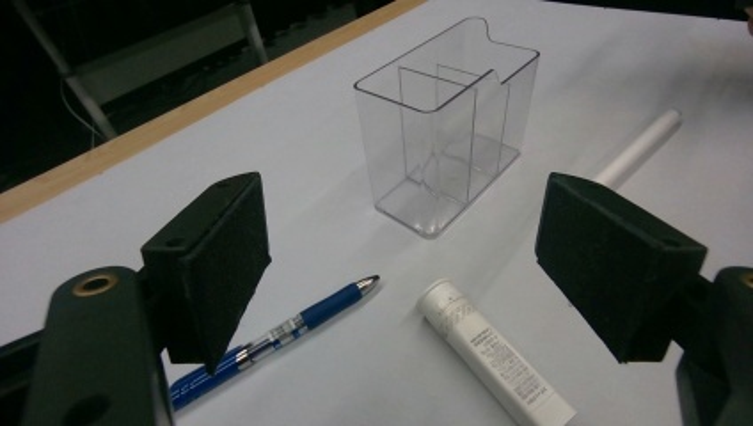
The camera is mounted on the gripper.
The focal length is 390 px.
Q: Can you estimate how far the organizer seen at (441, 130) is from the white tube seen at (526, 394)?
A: Approx. 13.9 cm
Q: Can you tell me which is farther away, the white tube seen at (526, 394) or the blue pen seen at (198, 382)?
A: The blue pen
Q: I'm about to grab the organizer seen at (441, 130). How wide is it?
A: Approx. 14.5 cm
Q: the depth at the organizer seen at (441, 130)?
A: Approx. 21.3 cm
